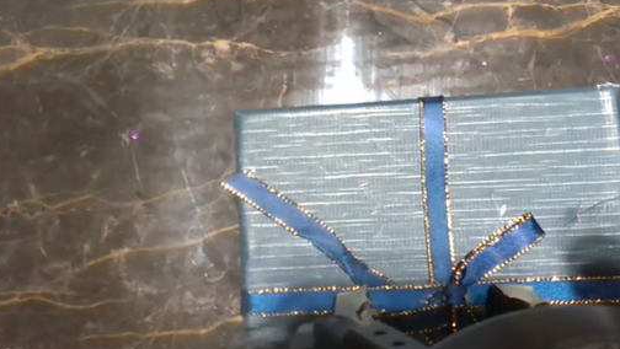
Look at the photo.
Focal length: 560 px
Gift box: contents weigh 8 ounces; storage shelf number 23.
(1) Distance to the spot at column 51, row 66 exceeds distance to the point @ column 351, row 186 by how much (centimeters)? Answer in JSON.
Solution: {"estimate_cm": 4.2}
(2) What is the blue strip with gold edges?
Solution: It is a ribbon tied in a knot around a box.
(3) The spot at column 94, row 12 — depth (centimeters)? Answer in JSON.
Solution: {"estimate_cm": 25.7}
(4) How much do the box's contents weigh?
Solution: 8 ounces
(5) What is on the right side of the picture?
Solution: A gift box with a ribbon
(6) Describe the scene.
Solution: A grey-blue gift box tied with a blue, gold-edged ribbon sits on a dark brown marbled surface with tan veins. Light reflects off the surface just behind the box. Parts of a gripper show at the bottom edge.
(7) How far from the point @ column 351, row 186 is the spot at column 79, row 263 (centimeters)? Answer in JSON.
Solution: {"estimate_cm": 12.5}
